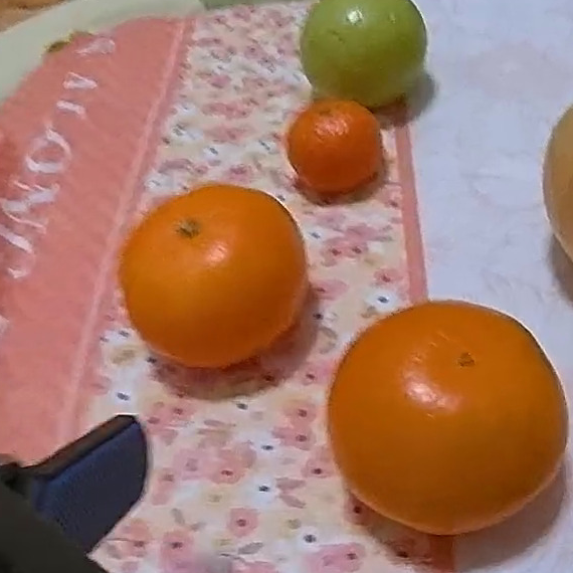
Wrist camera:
Q: Suppose the image is a map with north at the bottom. Is the green fruit at (363, 40) north of the large orange at (447, 407)?
A: No
Q: To push the large orange at (447, 407) off the farther of the photo's left and right edges, which side of it do I poke, right or left?
A: Right
